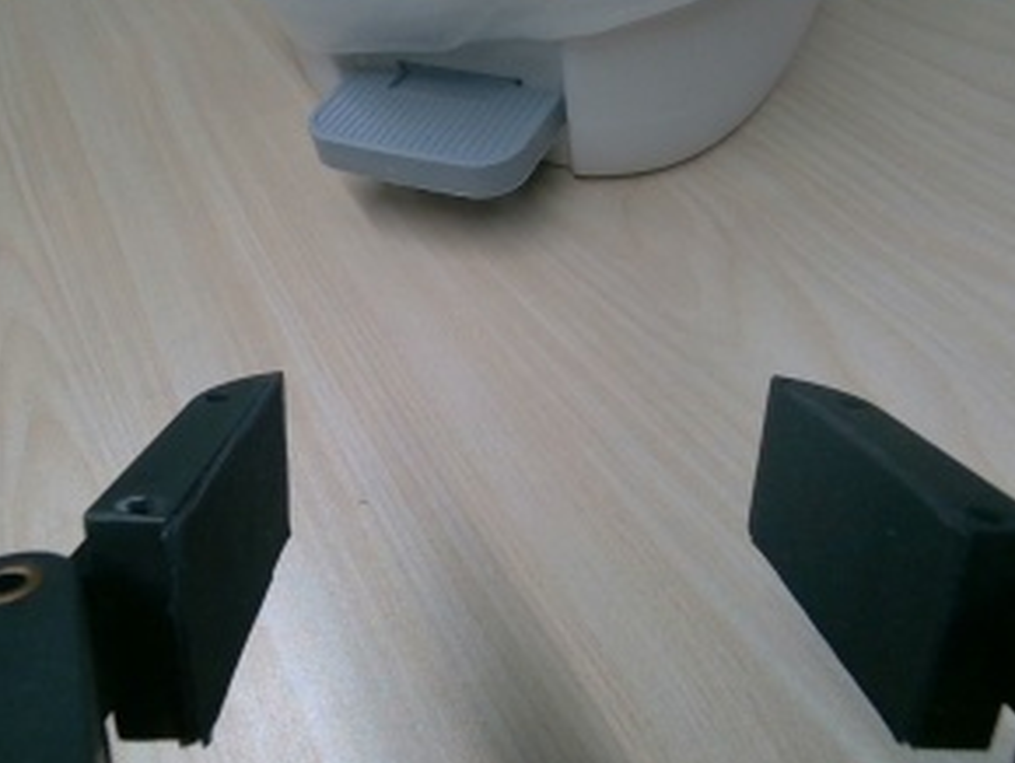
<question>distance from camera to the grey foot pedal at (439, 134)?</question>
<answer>20.1 centimeters.</answer>
